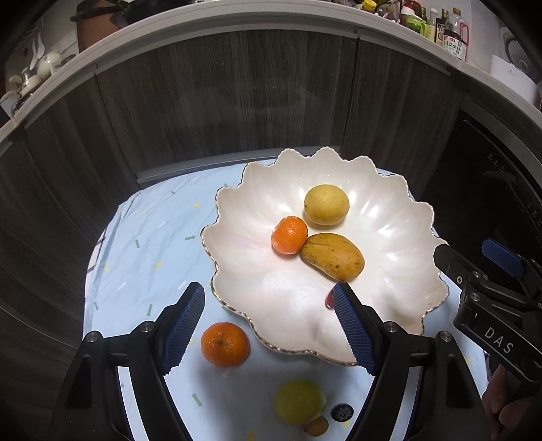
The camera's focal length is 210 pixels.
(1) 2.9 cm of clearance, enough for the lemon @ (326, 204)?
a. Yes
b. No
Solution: b
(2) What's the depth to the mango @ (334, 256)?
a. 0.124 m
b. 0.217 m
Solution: b
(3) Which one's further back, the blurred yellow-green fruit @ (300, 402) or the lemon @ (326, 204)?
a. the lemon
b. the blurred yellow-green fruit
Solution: a
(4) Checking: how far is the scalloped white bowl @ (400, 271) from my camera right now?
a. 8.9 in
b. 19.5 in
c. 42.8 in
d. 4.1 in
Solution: a
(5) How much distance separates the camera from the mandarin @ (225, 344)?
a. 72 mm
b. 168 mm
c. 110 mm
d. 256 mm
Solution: b
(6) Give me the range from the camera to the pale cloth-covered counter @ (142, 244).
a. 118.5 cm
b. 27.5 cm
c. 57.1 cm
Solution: b
